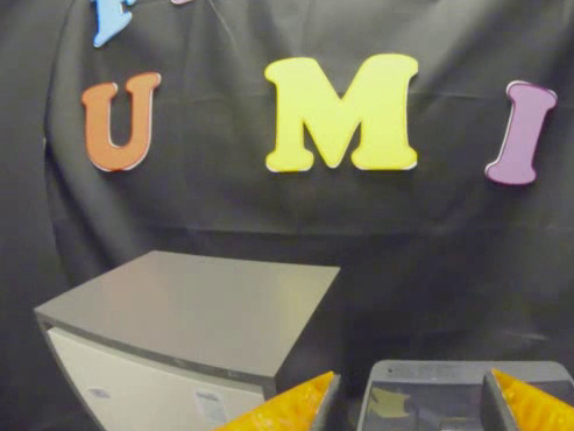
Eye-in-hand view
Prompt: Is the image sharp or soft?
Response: The image looks a little soft, without much fine detail.

Prompt: Depth reading at the spot at pixel (168, 131)?
Response: ~98.7 cm

Prompt: distance camera the spot at pixel (552, 92)
Response: ~69.9 cm

Prompt: What's the depth of the spot at pixel (405, 113) in this frame?
Response: ~81.2 cm

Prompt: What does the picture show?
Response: A grey-topped cabinet and a grey-rimmed object stand before a black cloth backdrop with colourful letters, with orange gripper fingers at the bottom edge.

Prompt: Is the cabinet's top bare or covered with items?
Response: The top of the cabinet is bare.

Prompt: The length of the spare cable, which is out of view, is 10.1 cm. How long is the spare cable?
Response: The spare cable is 10.1 cm long.

